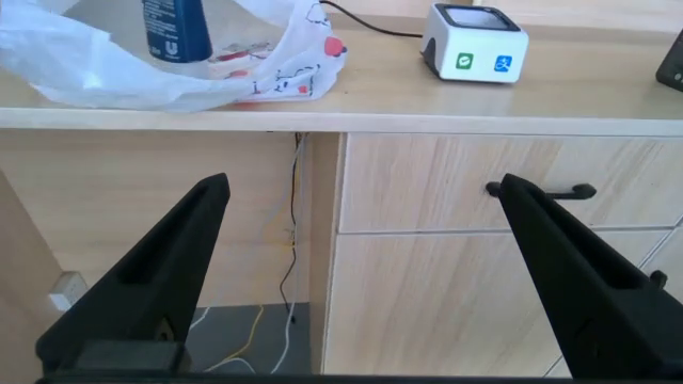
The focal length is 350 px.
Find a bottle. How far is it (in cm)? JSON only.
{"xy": [178, 41], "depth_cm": 32.0}
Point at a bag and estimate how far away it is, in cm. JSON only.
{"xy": [91, 67], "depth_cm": 22.8}
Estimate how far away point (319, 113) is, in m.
0.32
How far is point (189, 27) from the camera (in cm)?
31.2
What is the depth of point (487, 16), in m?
0.44
